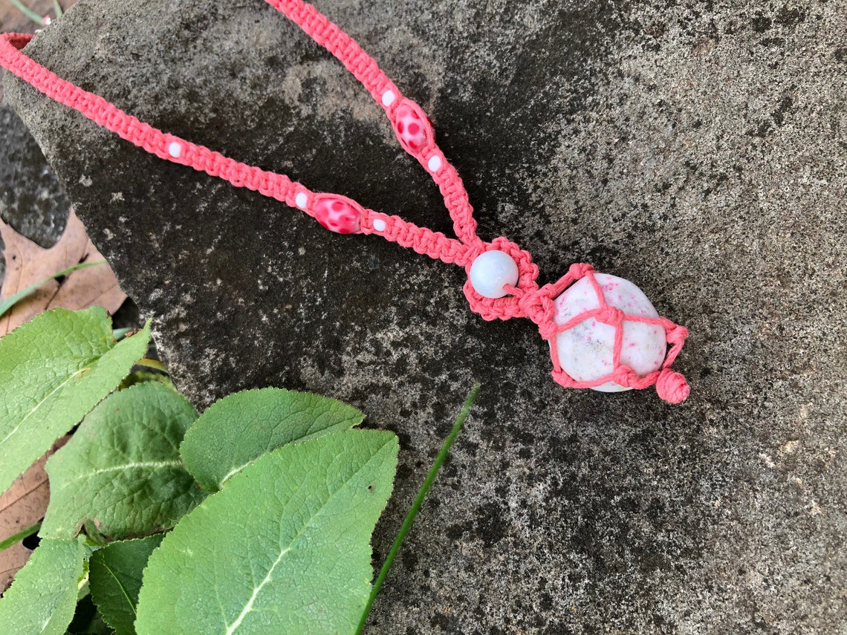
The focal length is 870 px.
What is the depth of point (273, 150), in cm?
23.8
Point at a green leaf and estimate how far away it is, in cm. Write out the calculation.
Pixel: (258, 430)
Endpoints: (183, 454), (357, 410)
Span in the image = √((357 - 183)² + (454 - 410)²) = 179 px
Actual span ≈ 4.5 cm
Distance from the camera = focal length · actual span / span in the image = 870 · 4.5 / 179 = 21.9 cm
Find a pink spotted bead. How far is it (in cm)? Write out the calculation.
Pixel: (411, 127)
Endpoints: (403, 100), (419, 152)
Span in the image = √((419 - 403)² + (152 - 100)²) = 54 px
Actual span ≈ 1.4 cm
Distance from the camera = focal length · actual span / span in the image = 870 · 1.4 / 54 = 22.6 cm
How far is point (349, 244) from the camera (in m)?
0.232
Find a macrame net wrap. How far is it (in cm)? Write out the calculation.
Pixel: (604, 313)
Endpoints: (468, 264), (689, 388)
Span in the image = √((689 - 468)² + (388 - 264)²) = 253 px
Actual span ≈ 6.0 cm
Distance from the camera = focal length · actual span / span in the image = 870 · 6.0 / 253 = 20.6 cm
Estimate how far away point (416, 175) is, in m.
0.233
